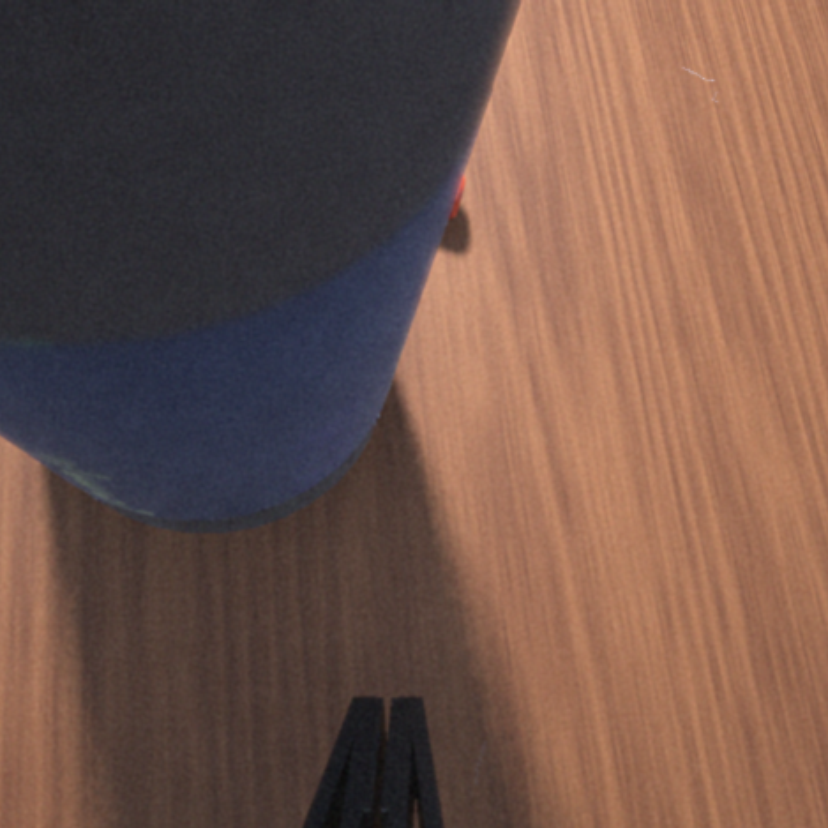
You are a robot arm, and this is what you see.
- sideways and up-down fingertip shift to the bottle at (180, 230): left by 0.3 cm, then up by 8.0 cm
- pixel (673, 138) left-right offset from the gripper axis: right by 5.7 cm
- offset from gripper axis to pixel (482, 429): right by 1.4 cm, then up by 2.2 cm
- pixel (673, 138) forward distance from tips along the gripper's axis: 10.2 cm
- pixel (673, 138) up/down offset (gripper frame): up by 6.5 cm
- remaining stroke from the gripper tips to pixel (482, 429): 4.7 cm
